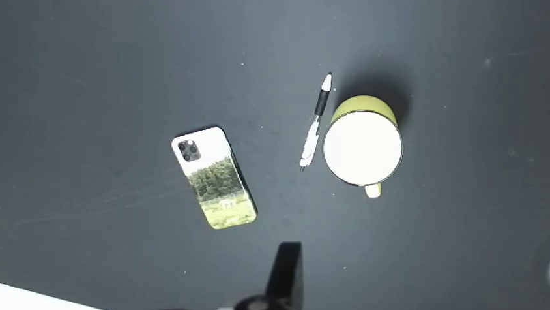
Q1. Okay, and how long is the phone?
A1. About 15.1 centimetres.

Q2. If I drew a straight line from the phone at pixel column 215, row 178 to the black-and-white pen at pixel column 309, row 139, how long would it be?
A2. About 15.0 centimetres.

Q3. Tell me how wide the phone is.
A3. About 7.5 centimetres.

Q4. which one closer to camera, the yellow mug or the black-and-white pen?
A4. The yellow mug.

